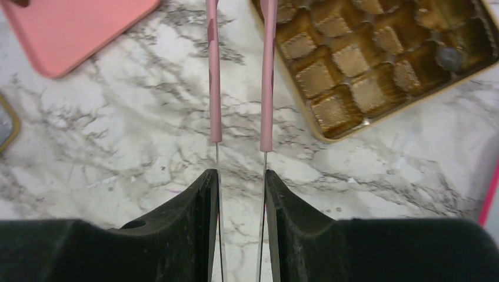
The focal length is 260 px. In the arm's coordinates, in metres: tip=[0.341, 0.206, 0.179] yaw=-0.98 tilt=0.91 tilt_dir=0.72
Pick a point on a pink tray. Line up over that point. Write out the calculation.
Pink tray: at (65, 29)
Going straight down, the gripper lands at: (269, 161)
Offset right in the picture ≈ -0.282 m
Offset up in the picture ≈ 0.183 m
Picture right, in the arm's axes = (cos(yaw), sin(yaw)) = (cos(-0.98), sin(-0.98)) = (0.557, -0.830)
Picture up, in the arm's axes = (-sin(yaw), cos(yaw)) = (0.830, 0.557)
Move = offset right × picture right + offset up × picture up = -0.282 × (0.557, -0.830) + 0.183 × (0.830, 0.557) = (-0.005, 0.336) m
Goal = tip + move = (0.341, 0.206) + (-0.005, 0.336) = (0.336, 0.542) m
Length of the move = √((-0.005)² + 0.336²) = 0.336 m
Already lined up (within 0.02 m)? 0.336 ≥ 0.02, so no
